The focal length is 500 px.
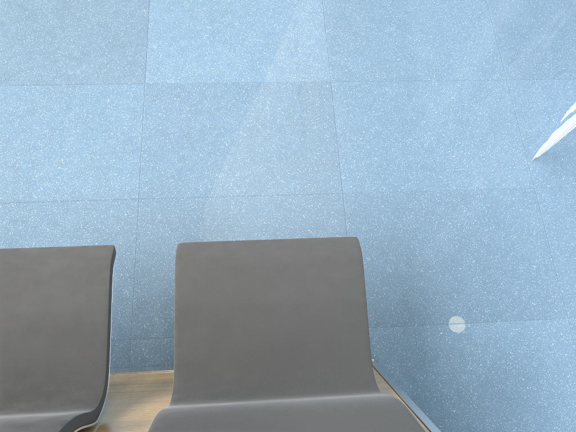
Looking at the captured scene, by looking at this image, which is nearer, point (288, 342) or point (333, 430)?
point (333, 430)

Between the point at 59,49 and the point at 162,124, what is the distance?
0.55 metres

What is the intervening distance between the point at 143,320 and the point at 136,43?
1123 mm

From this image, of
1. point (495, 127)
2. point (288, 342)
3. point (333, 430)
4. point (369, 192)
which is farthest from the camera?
point (495, 127)

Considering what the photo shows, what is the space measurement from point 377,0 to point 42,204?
1606 mm

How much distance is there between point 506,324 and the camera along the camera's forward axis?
170 cm

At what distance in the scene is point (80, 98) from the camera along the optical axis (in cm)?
192

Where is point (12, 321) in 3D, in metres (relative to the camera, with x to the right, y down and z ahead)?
(-0.68, 0.26, 1.22)

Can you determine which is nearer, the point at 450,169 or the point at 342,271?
the point at 342,271

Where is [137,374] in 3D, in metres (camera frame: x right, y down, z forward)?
(-0.46, 0.48, 1.51)

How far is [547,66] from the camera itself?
211 cm

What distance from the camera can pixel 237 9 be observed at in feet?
6.96

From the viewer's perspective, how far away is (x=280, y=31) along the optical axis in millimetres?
2092

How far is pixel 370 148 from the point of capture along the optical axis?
6.28 ft

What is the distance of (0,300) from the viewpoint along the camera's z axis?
1232 mm

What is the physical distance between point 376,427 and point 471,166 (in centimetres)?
129

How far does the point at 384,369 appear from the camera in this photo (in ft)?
5.32

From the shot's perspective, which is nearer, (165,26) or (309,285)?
(309,285)

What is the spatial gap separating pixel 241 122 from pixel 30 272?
956 millimetres

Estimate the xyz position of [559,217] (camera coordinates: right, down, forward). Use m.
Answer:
(1.01, 0.01, 1.86)

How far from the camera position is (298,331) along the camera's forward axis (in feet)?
4.14

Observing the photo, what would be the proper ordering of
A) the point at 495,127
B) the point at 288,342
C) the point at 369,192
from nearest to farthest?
the point at 288,342
the point at 369,192
the point at 495,127

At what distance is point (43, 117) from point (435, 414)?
173cm
